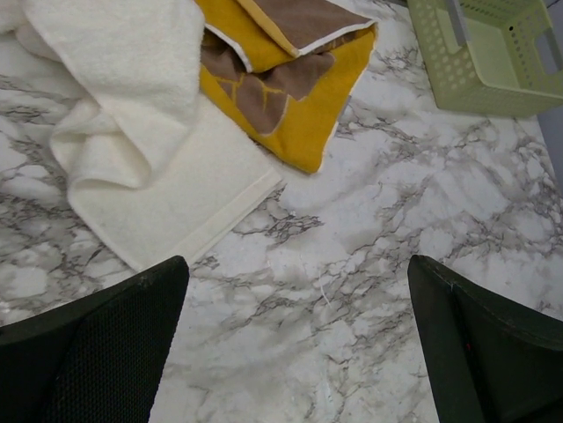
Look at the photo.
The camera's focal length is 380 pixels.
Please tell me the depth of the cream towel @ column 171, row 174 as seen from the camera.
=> Roughly 12.9 in
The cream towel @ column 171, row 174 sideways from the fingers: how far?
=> Left: 4.6 in
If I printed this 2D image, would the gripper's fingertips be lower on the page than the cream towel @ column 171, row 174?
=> Yes
